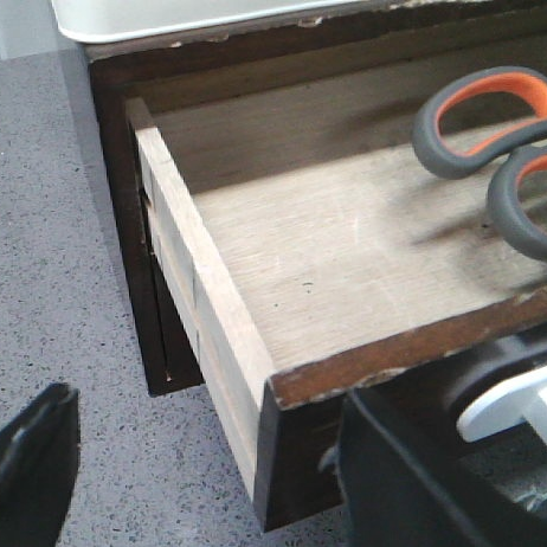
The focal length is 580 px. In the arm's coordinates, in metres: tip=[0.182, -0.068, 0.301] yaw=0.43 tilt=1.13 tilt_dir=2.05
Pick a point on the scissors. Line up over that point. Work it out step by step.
Scissors: pixel (519, 142)
Going straight down, the gripper lands: below the picture
Offset right in the picture ≈ 0.115 m
Offset up in the picture ≈ 0.132 m
Picture right, in the arm's axes = (cos(yaw), sin(yaw)) = (cos(0.43), sin(0.43)) = (0.909, 0.417)
Picture up, in the arm's axes = (-sin(yaw), cos(yaw)) = (-0.417, 0.909)
Move = offset right × picture right + offset up × picture up = 0.115 × (0.909, 0.417) + 0.132 × (-0.417, 0.909) = (0.049, 0.168) m
Target = tip + move = (0.182, -0.068) + (0.049, 0.168) = (0.231, 0.100) m
Distance to move = √(0.049² + 0.168²) = 0.175 m
Lined up to begin with (within 0.02 m)? 0.175 ≥ 0.02, so no
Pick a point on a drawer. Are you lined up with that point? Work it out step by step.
Drawer: pixel (328, 237)
Going straight down, the gripper lands: below the picture
Offset right in the picture ≈ 0.050 m
Offset up in the picture ≈ 0.135 m
Picture right, in the arm's axes = (cos(yaw), sin(yaw)) = (cos(0.43), sin(0.43)) = (0.909, 0.417)
Picture up, in the arm's axes = (-sin(yaw), cos(yaw)) = (-0.417, 0.909)
Move = offset right × picture right + offset up × picture up = 0.050 × (0.909, 0.417) + 0.135 × (-0.417, 0.909) = (-0.011, 0.144) m
Target = tip + move = (0.182, -0.068) + (-0.011, 0.144) = (0.171, 0.076) m
Distance to move = √((-0.011)² + 0.144²) = 0.144 m
Lined up (within 0.02 m)? 0.144 ≥ 0.02, so no
